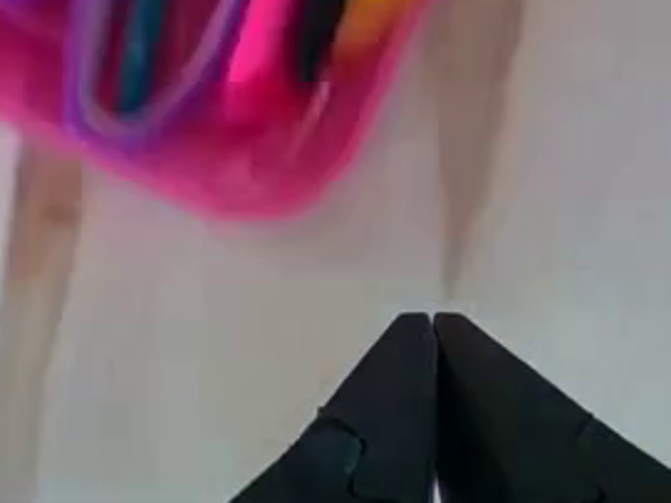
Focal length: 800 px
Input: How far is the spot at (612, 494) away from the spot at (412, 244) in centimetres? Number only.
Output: 14.7
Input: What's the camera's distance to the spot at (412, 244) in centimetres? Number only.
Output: 20.7
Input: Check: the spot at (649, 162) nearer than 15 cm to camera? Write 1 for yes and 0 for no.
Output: 0
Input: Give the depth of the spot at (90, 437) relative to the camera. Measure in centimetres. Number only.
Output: 19.4
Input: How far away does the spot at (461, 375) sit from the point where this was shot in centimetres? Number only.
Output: 8.5
